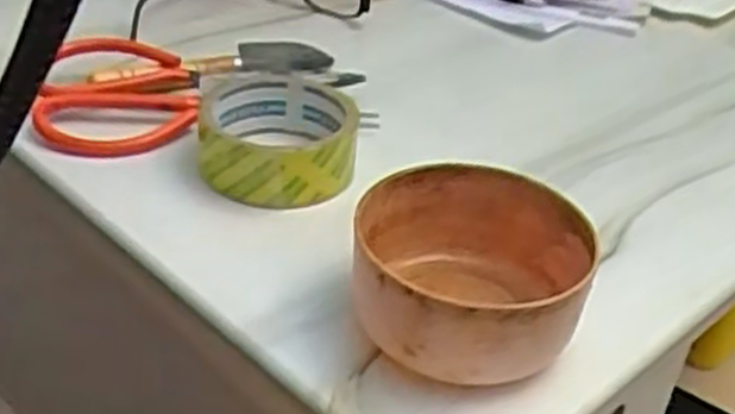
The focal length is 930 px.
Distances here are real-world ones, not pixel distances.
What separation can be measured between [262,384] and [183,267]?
0.231 feet

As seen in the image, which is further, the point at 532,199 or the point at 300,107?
the point at 300,107

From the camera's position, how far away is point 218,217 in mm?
513

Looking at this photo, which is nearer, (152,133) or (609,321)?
(609,321)

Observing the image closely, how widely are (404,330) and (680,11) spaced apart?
0.535m

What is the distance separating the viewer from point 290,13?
764 mm

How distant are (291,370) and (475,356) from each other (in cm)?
8.4

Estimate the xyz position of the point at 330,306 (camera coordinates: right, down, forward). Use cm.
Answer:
(-1.8, 4.8, 45.3)

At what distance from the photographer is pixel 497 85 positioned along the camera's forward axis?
2.348ft

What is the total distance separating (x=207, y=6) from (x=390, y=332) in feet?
1.326

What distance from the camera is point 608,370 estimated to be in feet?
1.425

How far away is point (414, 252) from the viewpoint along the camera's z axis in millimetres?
480

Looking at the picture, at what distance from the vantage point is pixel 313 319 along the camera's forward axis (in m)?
0.447

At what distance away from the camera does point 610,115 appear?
0.646 m

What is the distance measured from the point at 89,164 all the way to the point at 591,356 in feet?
0.972

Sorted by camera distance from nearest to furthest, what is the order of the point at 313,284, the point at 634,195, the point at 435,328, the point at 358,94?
the point at 435,328, the point at 313,284, the point at 634,195, the point at 358,94

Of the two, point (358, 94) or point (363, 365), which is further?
point (358, 94)

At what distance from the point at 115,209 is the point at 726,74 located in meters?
0.469

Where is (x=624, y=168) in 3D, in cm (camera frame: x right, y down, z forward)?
(16.5, -2.5, 59.1)

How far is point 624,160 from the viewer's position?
598 mm

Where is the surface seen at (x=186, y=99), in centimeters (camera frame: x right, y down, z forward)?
(-11.4, -6.8, 59.6)

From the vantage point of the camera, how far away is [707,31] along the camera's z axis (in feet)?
2.565

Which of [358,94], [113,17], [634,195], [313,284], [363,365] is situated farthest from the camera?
[113,17]
